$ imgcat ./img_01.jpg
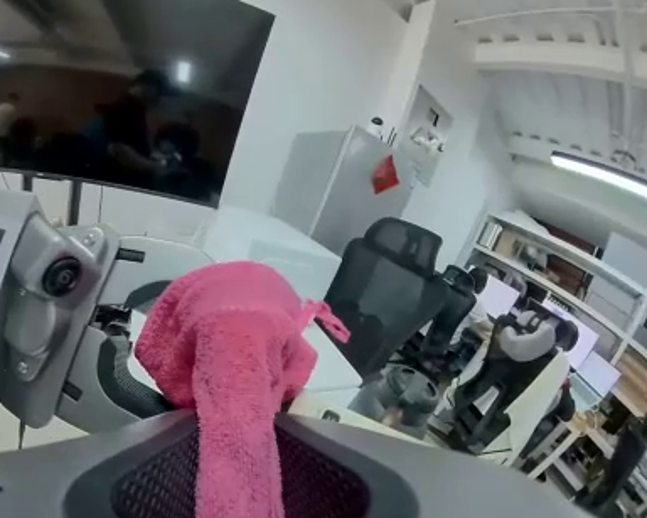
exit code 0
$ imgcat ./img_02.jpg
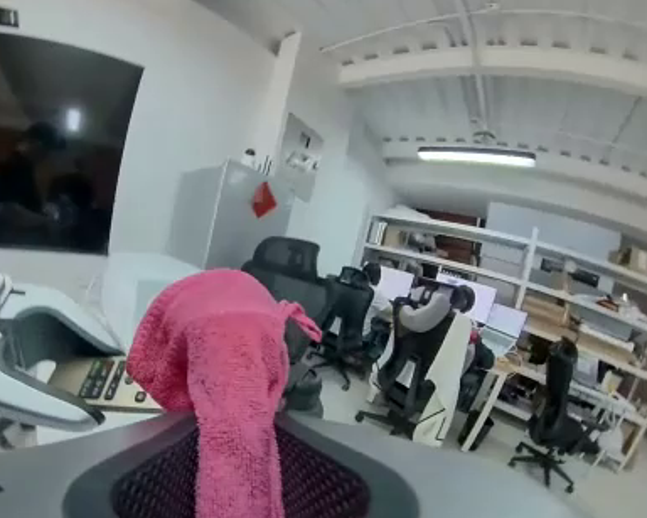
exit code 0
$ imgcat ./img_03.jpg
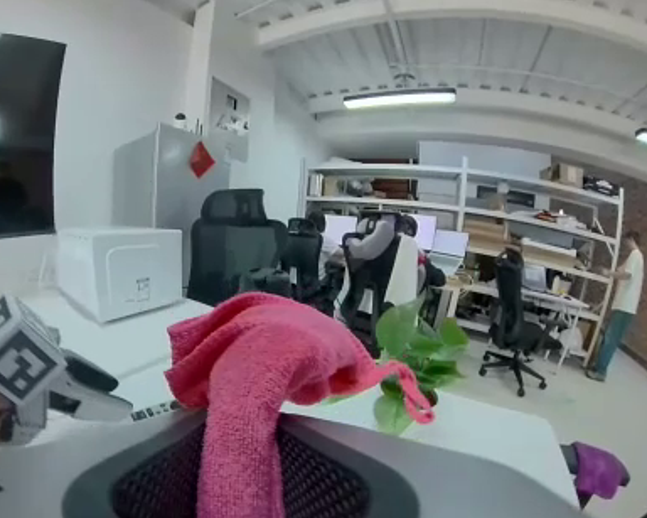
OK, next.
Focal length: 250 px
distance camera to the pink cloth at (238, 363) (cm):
9
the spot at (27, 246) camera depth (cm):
74
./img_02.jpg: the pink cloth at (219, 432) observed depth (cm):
7
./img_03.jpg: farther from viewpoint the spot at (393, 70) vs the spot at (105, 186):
spot at (393, 70)
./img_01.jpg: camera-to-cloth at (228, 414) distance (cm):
7
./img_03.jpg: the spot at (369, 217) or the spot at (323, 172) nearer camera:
spot at (369, 217)
